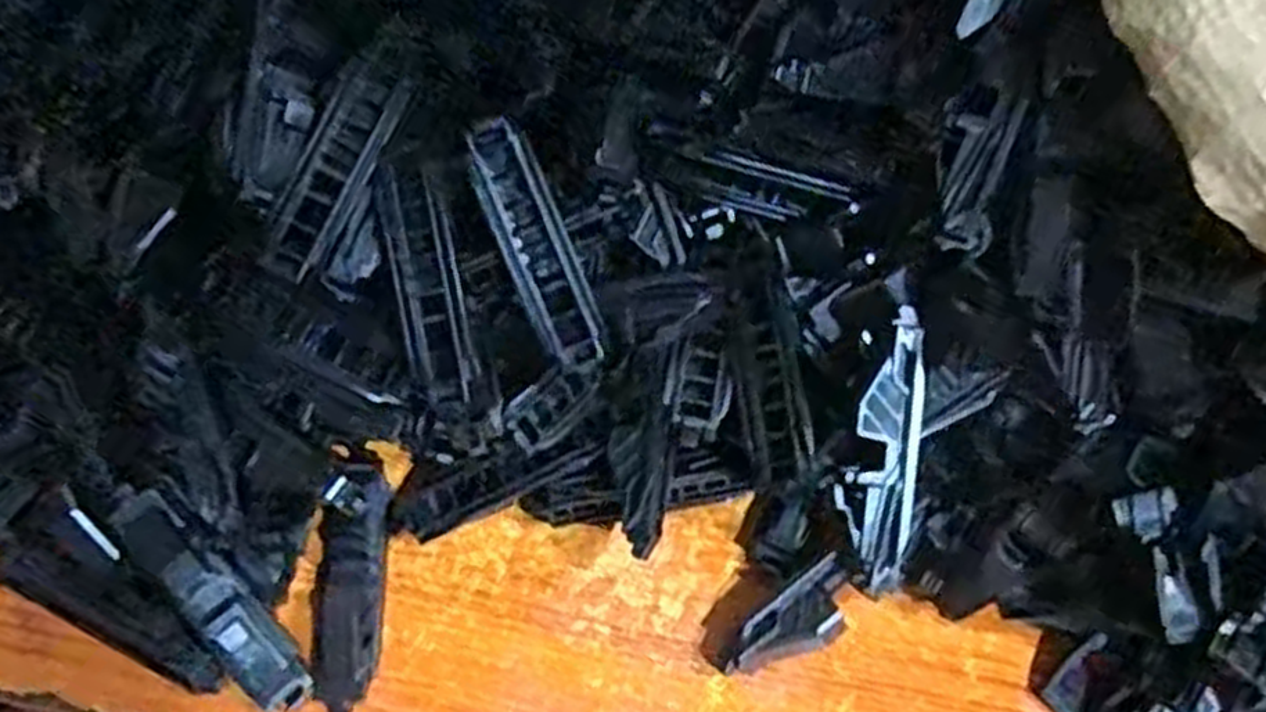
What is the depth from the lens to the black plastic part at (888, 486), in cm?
30.4
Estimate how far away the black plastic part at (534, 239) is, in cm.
30.7
